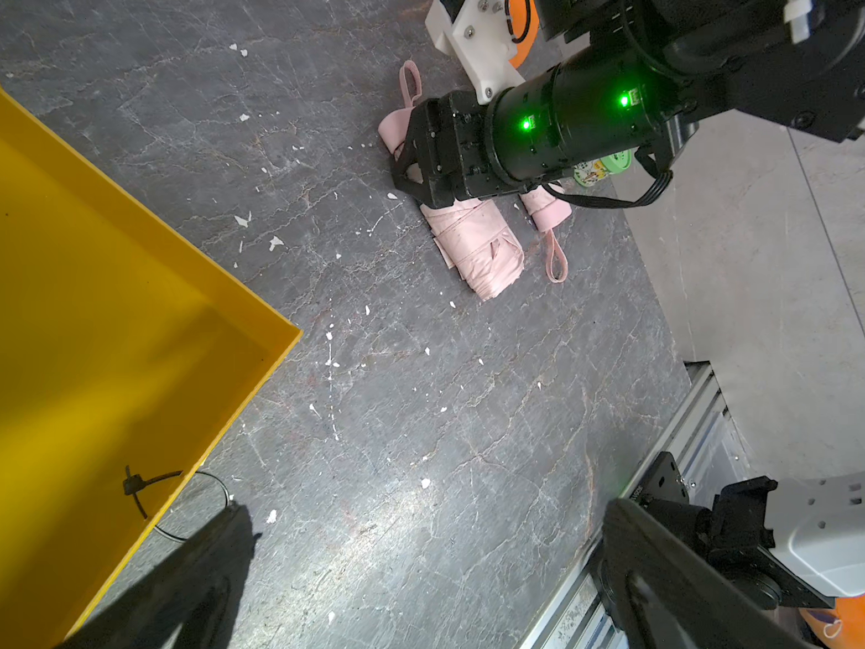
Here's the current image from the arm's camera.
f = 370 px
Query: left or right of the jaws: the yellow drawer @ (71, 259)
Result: left
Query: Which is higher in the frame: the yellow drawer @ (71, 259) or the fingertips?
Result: the yellow drawer @ (71, 259)
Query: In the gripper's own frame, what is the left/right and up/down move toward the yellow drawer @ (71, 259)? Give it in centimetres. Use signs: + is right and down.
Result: (-19.0, -2.5)
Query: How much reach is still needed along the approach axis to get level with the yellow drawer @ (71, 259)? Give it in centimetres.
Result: 12.7
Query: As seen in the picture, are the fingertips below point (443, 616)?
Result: no
